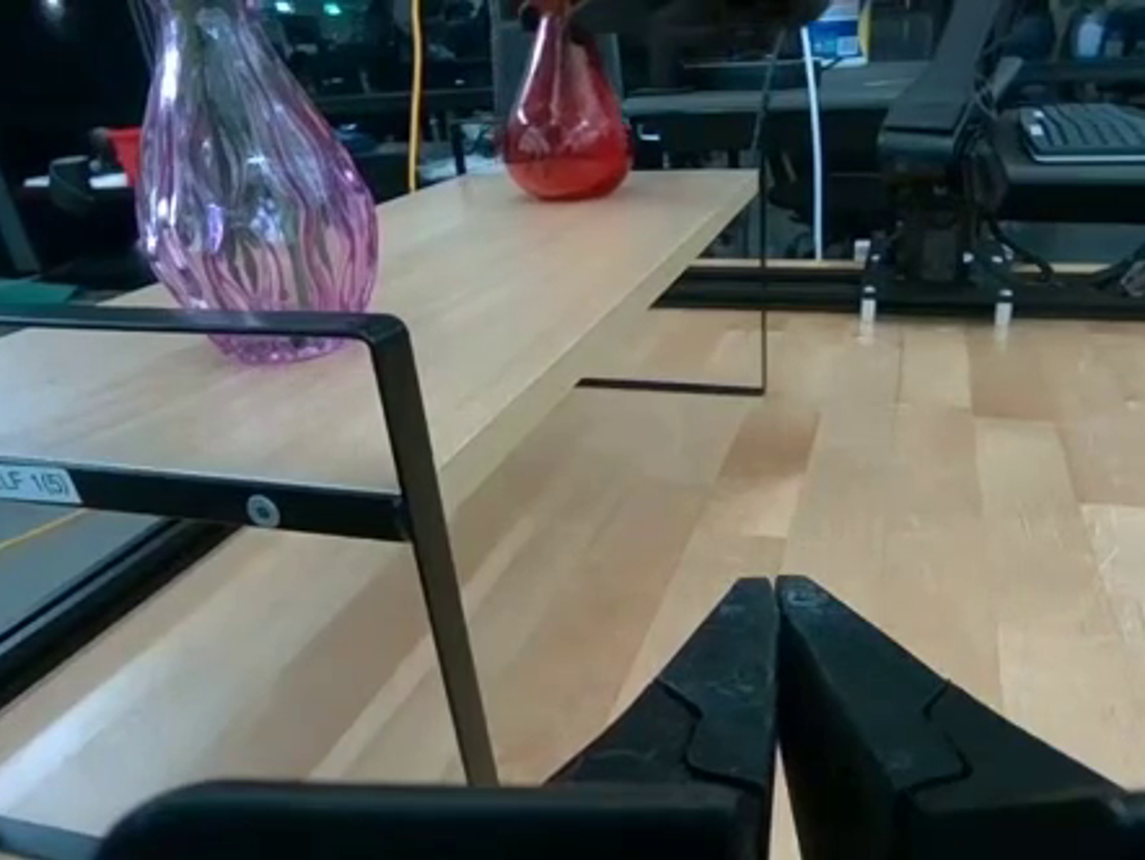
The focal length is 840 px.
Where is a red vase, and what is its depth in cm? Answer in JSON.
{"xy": [568, 133], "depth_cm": 42.4}
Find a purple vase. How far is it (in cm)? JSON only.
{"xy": [257, 205], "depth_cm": 21.5}
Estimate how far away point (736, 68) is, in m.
1.105
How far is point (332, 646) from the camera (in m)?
0.362
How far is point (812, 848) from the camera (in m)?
0.083
